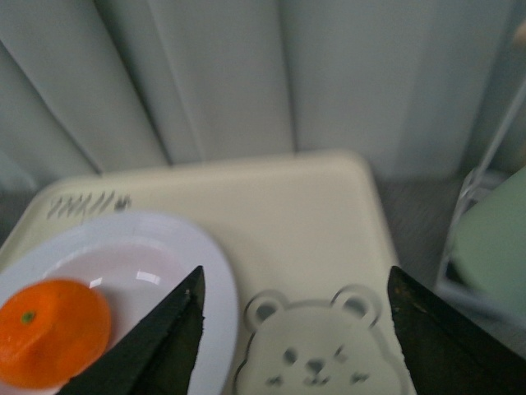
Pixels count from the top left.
Prompt: If this image were spun half a turn, would the gripper appear right of the orange at pixel x=55, y=321?
Response: No

Prompt: If the orange at pixel x=55, y=321 were pushed directly away from the centre of the photo, which way would it move in the image, right or left?
Response: Left

